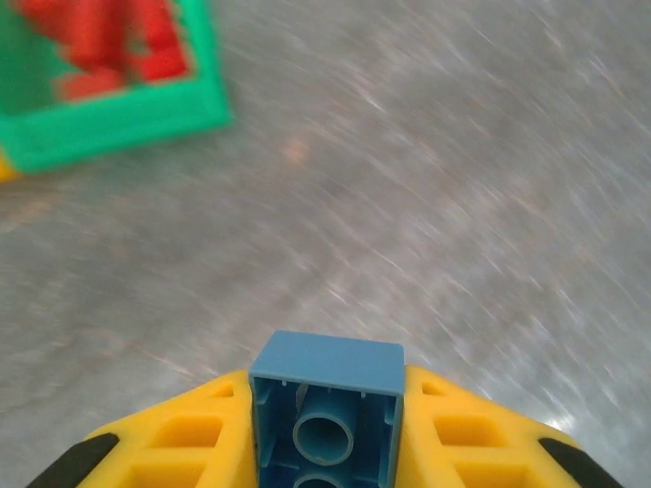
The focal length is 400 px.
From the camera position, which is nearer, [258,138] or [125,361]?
[125,361]

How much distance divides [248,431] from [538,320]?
22.3cm

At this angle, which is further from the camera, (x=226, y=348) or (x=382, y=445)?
(x=226, y=348)

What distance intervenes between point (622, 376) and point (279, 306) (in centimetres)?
20.5

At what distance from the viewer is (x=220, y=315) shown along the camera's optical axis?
234 millimetres

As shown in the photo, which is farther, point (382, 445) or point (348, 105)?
point (348, 105)

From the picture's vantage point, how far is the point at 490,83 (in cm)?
26.7

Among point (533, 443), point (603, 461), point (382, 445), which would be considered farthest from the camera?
point (603, 461)

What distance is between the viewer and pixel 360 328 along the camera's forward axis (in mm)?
234

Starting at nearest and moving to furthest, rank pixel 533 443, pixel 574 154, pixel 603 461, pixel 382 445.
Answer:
pixel 533 443 → pixel 382 445 → pixel 603 461 → pixel 574 154

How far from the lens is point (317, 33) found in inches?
10.71

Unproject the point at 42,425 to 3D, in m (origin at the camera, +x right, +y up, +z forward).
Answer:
(-0.155, -0.101, 0.221)

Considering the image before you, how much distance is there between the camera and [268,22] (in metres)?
0.273

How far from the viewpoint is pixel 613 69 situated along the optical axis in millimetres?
271

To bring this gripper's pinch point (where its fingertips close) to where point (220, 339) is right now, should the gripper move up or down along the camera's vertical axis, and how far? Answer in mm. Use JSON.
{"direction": "down", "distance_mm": 20}

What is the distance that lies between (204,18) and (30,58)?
5.01 inches

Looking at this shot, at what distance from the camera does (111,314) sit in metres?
0.233

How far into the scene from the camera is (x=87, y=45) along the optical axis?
0.746 ft

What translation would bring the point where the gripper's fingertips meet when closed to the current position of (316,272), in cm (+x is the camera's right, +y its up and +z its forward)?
(-0.3, 1.8, 14.7)

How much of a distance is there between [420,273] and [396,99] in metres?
0.116

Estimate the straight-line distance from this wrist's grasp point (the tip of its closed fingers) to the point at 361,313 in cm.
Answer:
14.5

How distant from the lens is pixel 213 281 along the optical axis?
238mm

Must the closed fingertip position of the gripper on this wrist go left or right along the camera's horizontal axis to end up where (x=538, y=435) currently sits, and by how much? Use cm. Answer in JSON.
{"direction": "right", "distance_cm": 3.4}

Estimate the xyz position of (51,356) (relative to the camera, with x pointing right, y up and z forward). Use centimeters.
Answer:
(-15.5, -6.4, 22.8)

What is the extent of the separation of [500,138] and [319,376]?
0.772ft

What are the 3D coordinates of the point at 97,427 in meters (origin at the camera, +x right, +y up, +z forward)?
(-0.125, -0.102, 0.221)

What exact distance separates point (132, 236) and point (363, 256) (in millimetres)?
141
